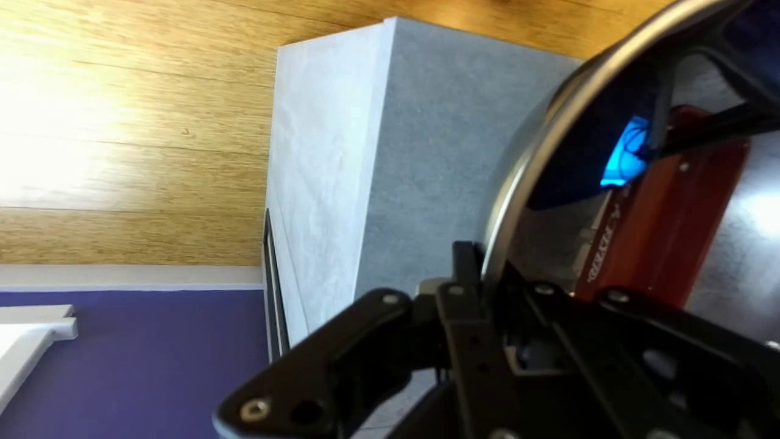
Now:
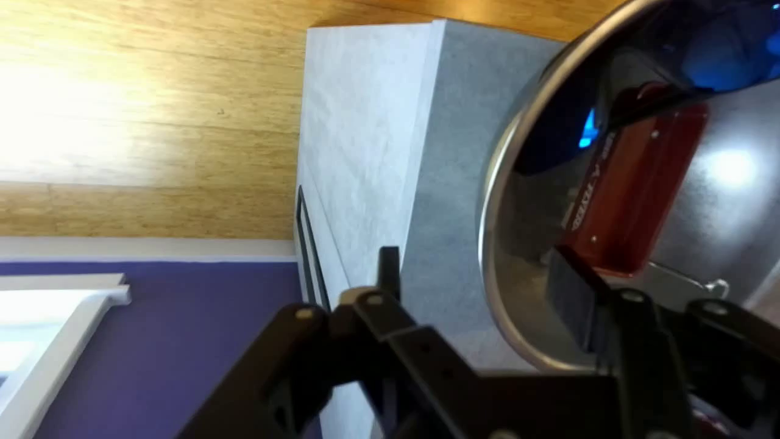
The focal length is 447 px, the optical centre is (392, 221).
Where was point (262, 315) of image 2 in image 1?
[222, 347]
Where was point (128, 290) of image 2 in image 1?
[74, 323]
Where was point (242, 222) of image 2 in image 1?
[206, 247]
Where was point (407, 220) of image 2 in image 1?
[358, 246]
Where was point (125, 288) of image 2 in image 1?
[71, 321]
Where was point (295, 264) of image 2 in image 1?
[261, 292]
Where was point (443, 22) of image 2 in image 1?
[394, 20]
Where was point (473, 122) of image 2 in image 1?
[431, 134]
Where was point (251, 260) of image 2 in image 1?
[215, 287]
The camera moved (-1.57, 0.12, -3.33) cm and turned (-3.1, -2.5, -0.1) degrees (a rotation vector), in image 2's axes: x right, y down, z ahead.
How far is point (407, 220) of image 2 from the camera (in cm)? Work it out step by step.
Same point in image 1: (358, 246)
Lens distortion: small
Without the rotation = (358, 246) rotated by (3.1, 2.5, 0.1) degrees = (378, 222)
Shift in x = 378 − 407 = -29 px
Pixels from centre = 378 − 392 = -14 px
Depth = (focal length × move right − pixels from centre × move ahead) ÷ shift = (447 × (-1.57) − (-14) × (-3.33)) ÷ (-29) = (-701.79 − 46.62) ÷ (-29) = -748.41 ÷ (-29) = 25.8 cm
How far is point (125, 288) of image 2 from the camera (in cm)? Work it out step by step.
Same point in image 1: (71, 321)
Lens distortion: small
Without the rotation = (71, 321) rotated by (3.1, 2.5, 0.1) degrees = (103, 293)
Shift in x = 103 − 125 = -22 px
Pixels from centre = 103 − 392 = -289 px
Depth = (focal length × move right − pixels from centre × move ahead) ÷ shift = (447 × (-1.57) − (-289) × (-3.33)) ÷ (-22) = (-701.79 − 962.37) ÷ (-22) = -1664.16 ÷ (-22) = 75.6 cm
